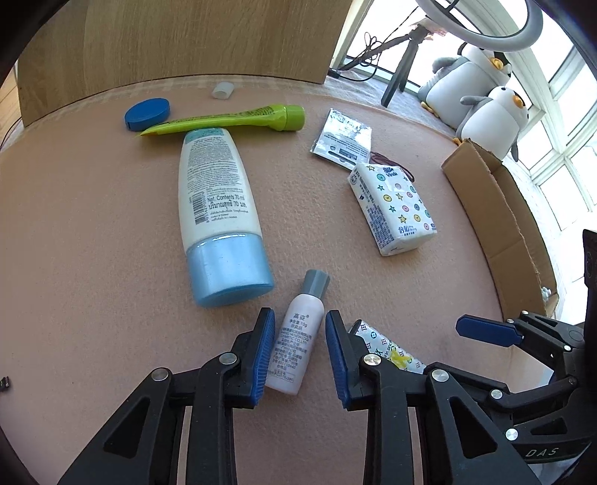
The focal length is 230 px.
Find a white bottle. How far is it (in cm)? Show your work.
Location: (295, 341)
Edge pixels: (282, 325), (316, 336)
Apparent span = sqrt((316 - 282)^2 + (336 - 325)^2) = 36 px
True span ≈ 1.9 cm
Distance from the camera = focal length * true span / apparent span = 230 * 1.9 / 36 = 12.1 cm
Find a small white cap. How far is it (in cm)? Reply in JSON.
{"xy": [222, 91], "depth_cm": 19.9}
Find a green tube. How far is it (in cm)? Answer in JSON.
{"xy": [278, 116], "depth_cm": 17.7}
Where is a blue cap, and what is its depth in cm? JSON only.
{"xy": [228, 266], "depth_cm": 10.6}
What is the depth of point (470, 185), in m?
0.229
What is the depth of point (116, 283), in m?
0.109
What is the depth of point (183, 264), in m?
0.128
